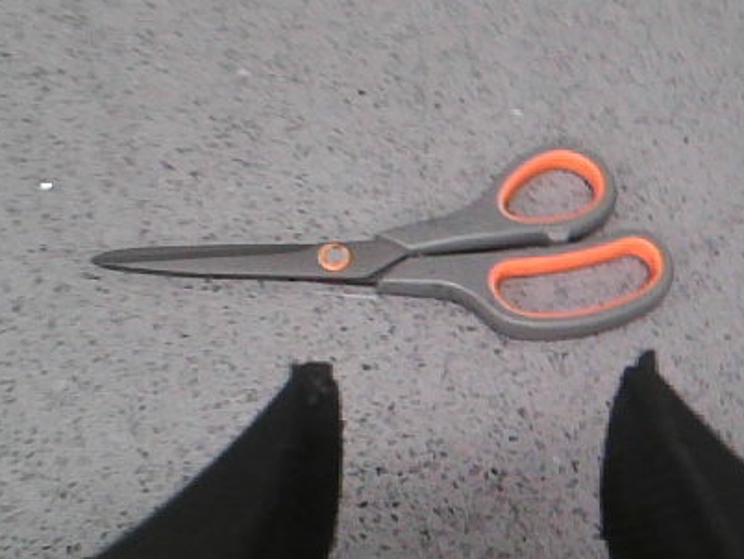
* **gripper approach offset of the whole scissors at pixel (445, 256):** 19.7cm.
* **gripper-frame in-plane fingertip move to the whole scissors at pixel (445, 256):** Left 1.0cm, down 7.1cm.
